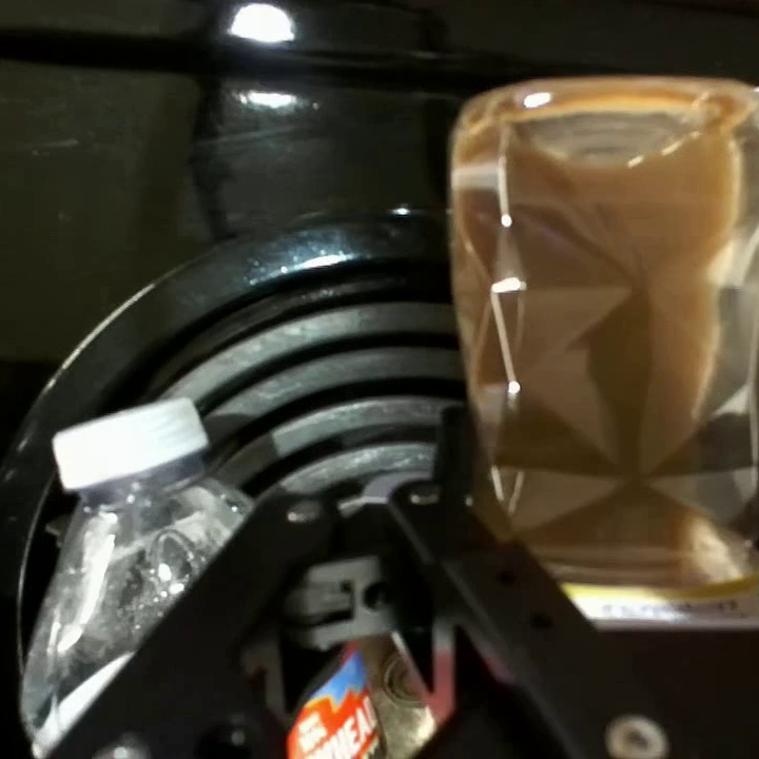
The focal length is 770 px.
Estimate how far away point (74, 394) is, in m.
0.207
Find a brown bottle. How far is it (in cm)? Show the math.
Position in the image: (614, 336)
Edge pixels: (617, 596), (624, 77)
Apparent span = √((624 - 617)² + (596 - 77)²) = 519 px
Physical span ≈ 9.6 cm
Distance from the camera = focal length · physical span / apparent span = 770 · 9.6 / 519 = 14.2 cm
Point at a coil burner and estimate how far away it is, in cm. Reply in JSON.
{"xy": [362, 363], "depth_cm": 19.9}
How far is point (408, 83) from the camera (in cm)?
19.6
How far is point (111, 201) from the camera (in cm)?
20.2
